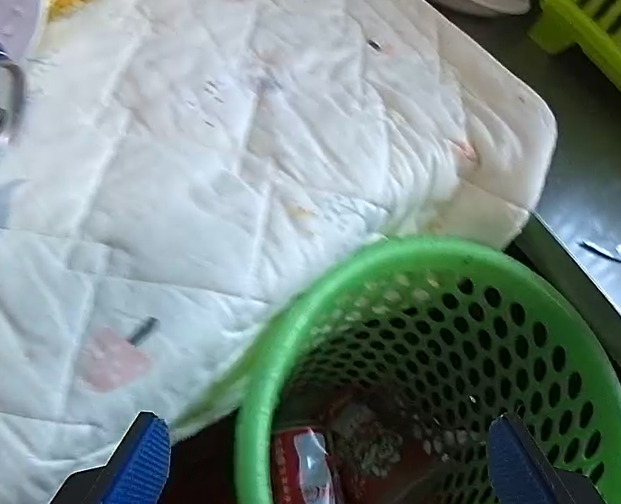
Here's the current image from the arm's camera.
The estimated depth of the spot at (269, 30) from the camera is 30.8cm.
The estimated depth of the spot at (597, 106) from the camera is 44.4cm.
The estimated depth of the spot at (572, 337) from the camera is 32.6cm.
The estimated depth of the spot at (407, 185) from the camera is 28.5cm.
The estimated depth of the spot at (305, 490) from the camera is 36.3cm.
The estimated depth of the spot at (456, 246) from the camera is 31.9cm.
